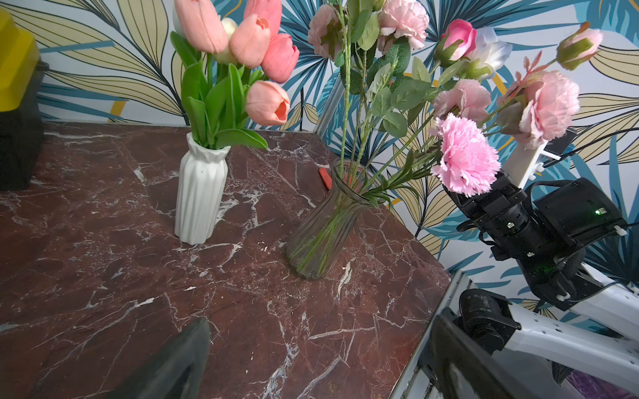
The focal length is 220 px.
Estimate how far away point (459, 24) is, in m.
0.34
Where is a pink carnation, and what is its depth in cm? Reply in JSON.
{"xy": [469, 165], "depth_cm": 18.6}
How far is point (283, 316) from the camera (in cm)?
37.4
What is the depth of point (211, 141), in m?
0.28
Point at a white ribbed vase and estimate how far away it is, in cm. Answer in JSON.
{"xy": [203, 165], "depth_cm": 29.7}
